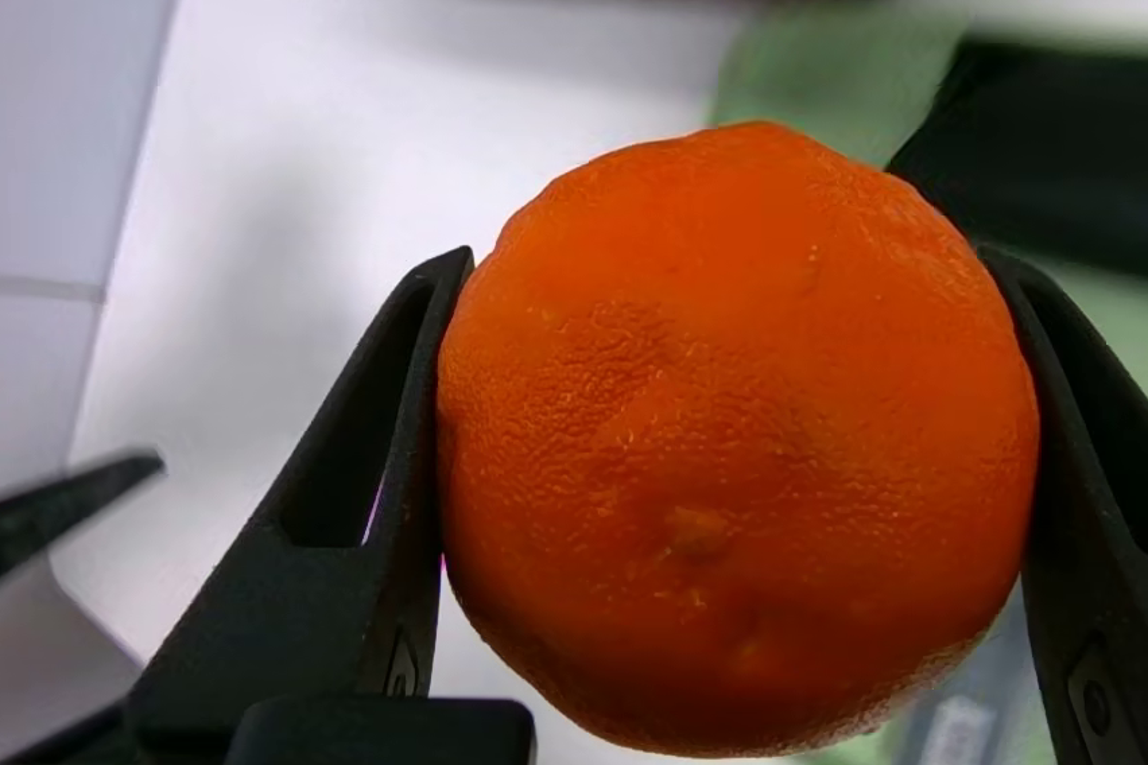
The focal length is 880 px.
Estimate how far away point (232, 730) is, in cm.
6.3
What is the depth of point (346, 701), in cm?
6.1
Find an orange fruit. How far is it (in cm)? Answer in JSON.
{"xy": [739, 439], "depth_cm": 7.7}
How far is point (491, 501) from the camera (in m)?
0.084
